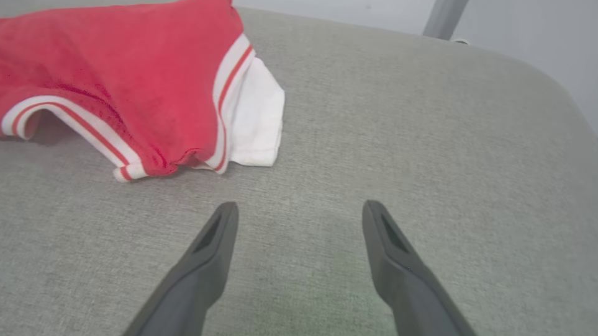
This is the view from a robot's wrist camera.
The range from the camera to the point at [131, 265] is 17 centimeters.
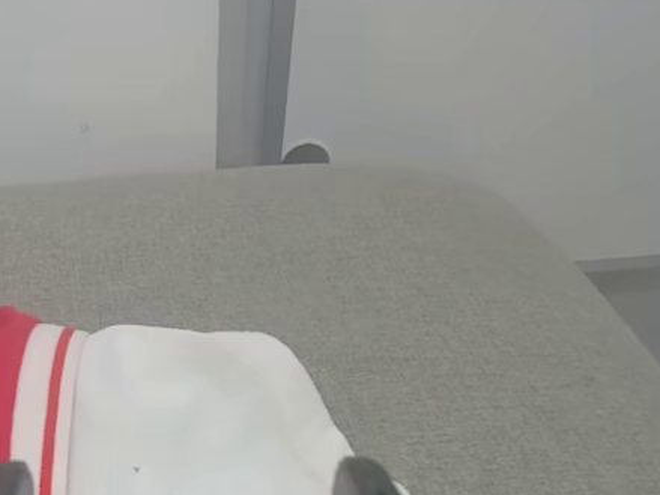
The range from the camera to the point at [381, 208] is 43 centimeters.
